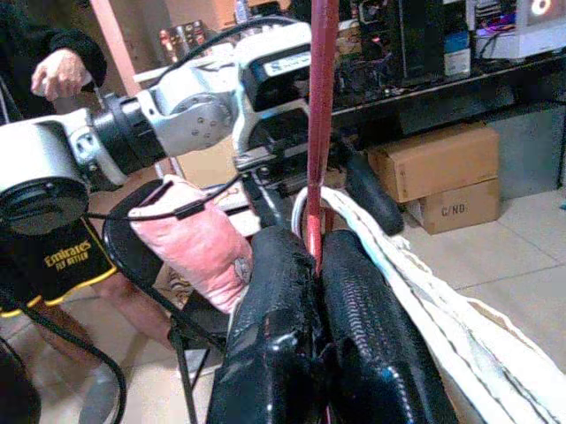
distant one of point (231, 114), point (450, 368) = point (231, 114)
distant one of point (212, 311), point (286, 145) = point (212, 311)
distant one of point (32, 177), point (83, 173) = point (83, 173)
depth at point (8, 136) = 25.8 cm
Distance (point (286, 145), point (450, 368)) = 19.7 cm
